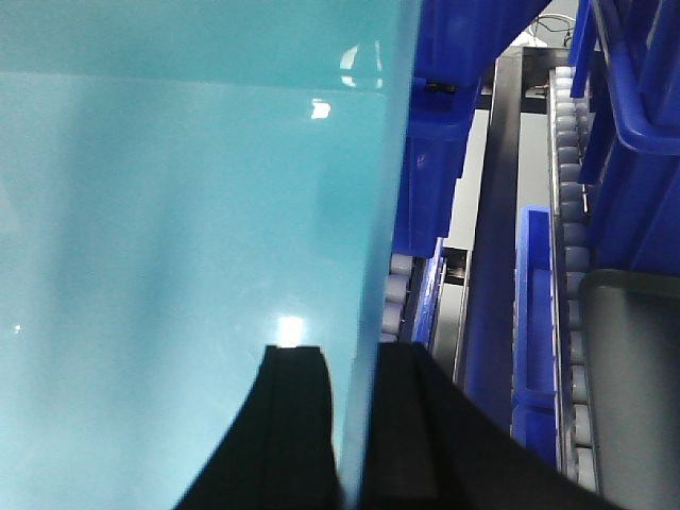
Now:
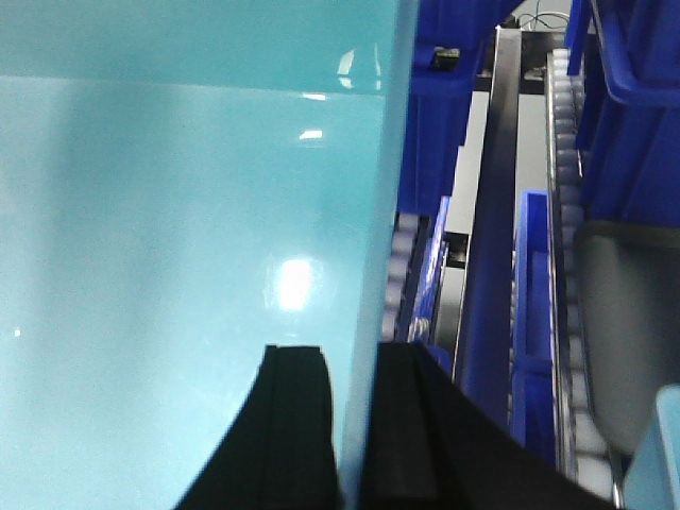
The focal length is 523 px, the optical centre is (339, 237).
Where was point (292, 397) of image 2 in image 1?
on the gripper
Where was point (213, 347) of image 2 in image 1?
[196, 394]
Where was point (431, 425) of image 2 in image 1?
on the gripper
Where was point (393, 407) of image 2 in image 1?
on the gripper
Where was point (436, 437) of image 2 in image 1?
on the gripper
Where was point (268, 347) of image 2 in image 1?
on the gripper
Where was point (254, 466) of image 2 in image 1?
on the gripper
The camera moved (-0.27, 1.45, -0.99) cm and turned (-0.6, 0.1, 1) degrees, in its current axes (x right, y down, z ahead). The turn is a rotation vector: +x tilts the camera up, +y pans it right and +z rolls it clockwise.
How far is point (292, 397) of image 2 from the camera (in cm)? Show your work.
Match in image 1: it moves with the camera, so can't triangulate
Depth by eye ≈ 9.5 cm
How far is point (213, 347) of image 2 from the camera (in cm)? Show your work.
Match in image 1: (196, 394)
Lens distortion: small
With the camera's turn undone = (196, 394) rotated by (0.6, -0.1, -1) degrees = (198, 391)
Shift in y = 391 - 347 = 44 px
Pixels from centre = 391 - 237 = 154 px
Depth = (focal length · move down - pixels from centre · move ahead) / shift = (523 · 1.45 - 154 · (-0.99)) / 44 = (758.35 - (-152.46)) / 44 = 910.81 / 44 = 20.7 cm
